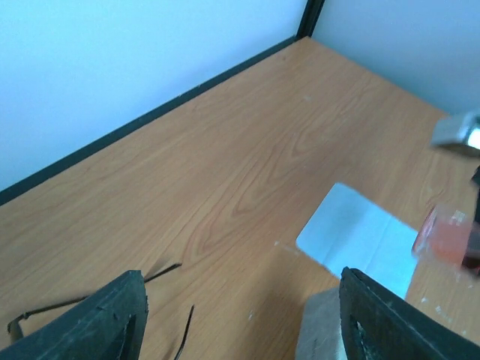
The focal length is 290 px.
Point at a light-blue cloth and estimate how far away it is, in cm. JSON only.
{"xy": [350, 232], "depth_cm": 38.5}
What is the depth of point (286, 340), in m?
0.294
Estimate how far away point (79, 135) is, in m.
0.394
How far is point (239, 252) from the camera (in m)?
0.343
